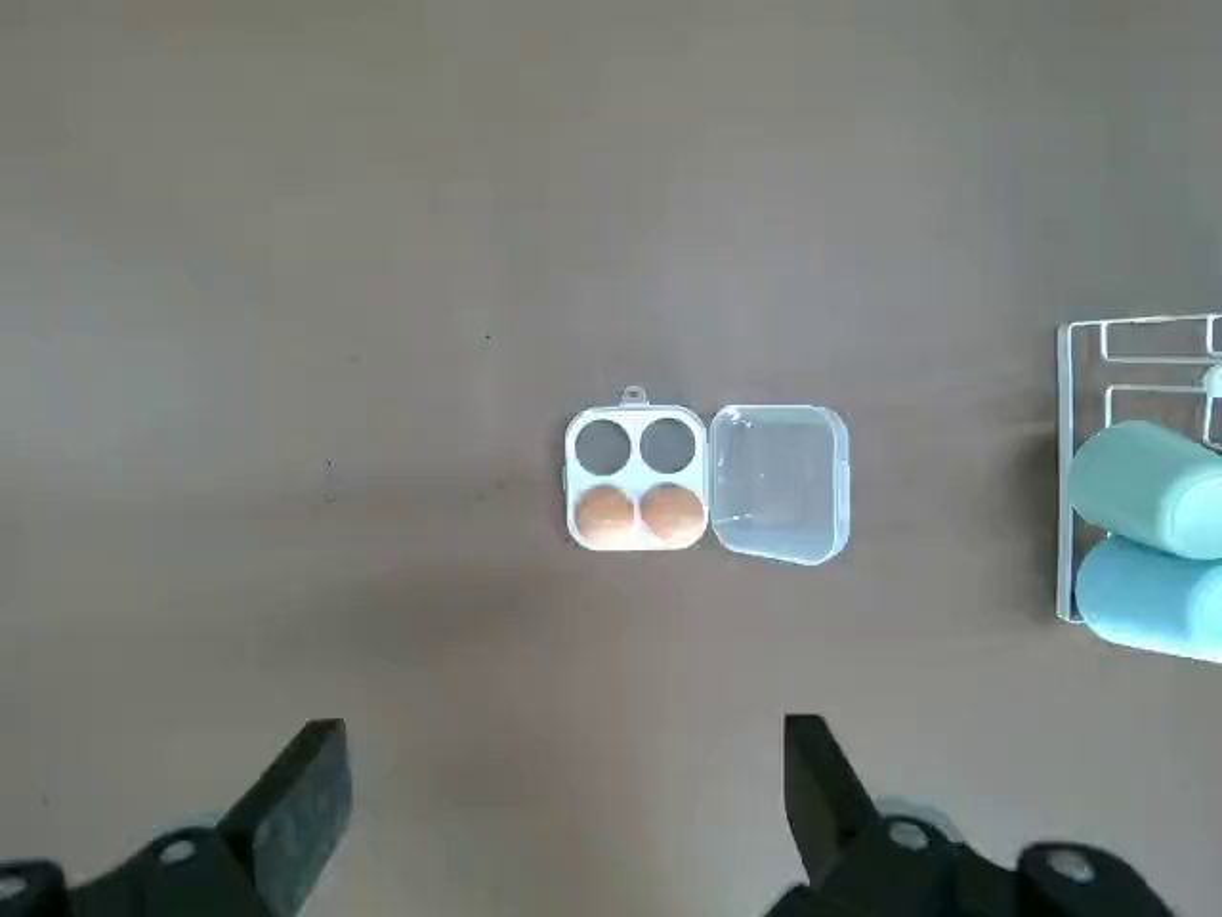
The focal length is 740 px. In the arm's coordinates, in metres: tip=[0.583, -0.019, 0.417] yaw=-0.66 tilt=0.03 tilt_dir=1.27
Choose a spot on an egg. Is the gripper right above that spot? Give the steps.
Egg: at (673, 511)
Where the gripper would land: (609, 494)
Error right in the picture ~ 0.044 m
Error up in the picture ~ -0.011 m
Picture right, in the arm's axes = (cos(yaw), sin(yaw)) = (cos(-0.66), sin(-0.66)) = (0.790, -0.613)
Picture up, in the arm's axes = (-sin(yaw), cos(yaw)) = (0.613, 0.790)
Move = error right * picture right + error up * picture up = 0.044 * (0.790, -0.613) + (-0.011) * (0.613, 0.790) = (0.028, -0.036) m
New position = tip + move = (0.583, -0.019) + (0.028, -0.036) = (0.611, -0.055) m
Distance to move = sqrt(0.028**2 + (-0.036)**2) = 0.046 m
Lined up (within 0.02 m)? 0.046 >= 0.02, so no
